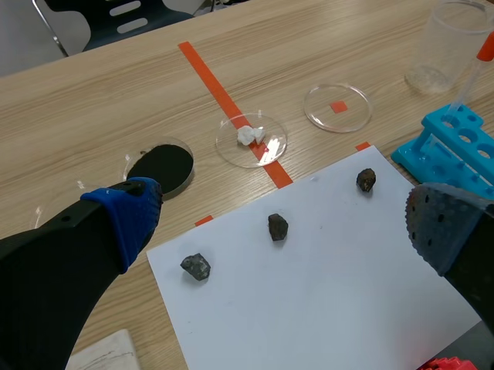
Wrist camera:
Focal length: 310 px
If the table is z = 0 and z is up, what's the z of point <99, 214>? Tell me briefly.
Measured up from the table, point <99, 214> is at 226mm.
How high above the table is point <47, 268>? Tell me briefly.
Point <47, 268> is 236mm above the table.
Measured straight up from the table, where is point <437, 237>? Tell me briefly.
Measured up from the table, point <437, 237> is at 214mm.
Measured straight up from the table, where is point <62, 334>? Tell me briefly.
Point <62, 334> is 222mm above the table.
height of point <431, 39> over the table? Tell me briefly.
Measured up from the table, point <431, 39> is at 72mm.
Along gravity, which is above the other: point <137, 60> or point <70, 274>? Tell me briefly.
The one that's higher is point <70, 274>.
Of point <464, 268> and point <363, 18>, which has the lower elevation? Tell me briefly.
The one that's lower is point <363, 18>.
